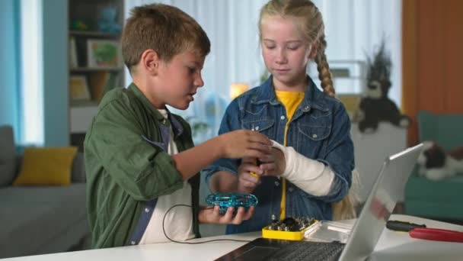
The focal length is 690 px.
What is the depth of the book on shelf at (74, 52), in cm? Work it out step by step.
Opposite edges: (71, 36), (74, 68)
Actual span across the line of sight ≈ 26.2 cm
Span in the image = √((74 - 71)² + (68 - 36)²) = 32 px
Distance = focal length × actual span / span in the image = 690 × 26.2 / 32 = 564.9 cm
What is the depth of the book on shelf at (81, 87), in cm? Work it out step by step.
Opposite edges: (80, 75), (80, 100)
Actual span across the line of sight ≈ 21.3 cm
Span in the image = 100 - 75 = 25 px
Distance = focal length × actual span / span in the image = 690 × 21.3 / 25 = 587.9 cm
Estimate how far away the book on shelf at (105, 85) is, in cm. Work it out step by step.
Opposite edges: (88, 84), (122, 84)
Actual span across the line of sight ≈ 29.2 cm
Span in the image = 122 - 88 = 34 px
Distance = focal length × actual span / span in the image = 690 × 29.2 / 34 = 592.6 cm
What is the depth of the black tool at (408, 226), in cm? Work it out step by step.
Opposite edges: (386, 222), (426, 226)
Actual span across the line of sight ≈ 9.3 cm
Span in the image = √((426 - 386)² + (226 - 222)²) = 40 px
Distance = focal length × actual span / span in the image = 690 × 9.3 / 40 = 160.4 cm
